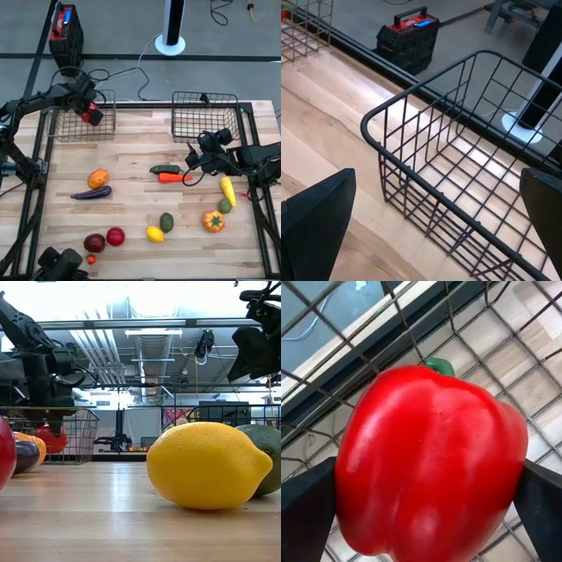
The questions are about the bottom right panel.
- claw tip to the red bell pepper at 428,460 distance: 2.7 cm
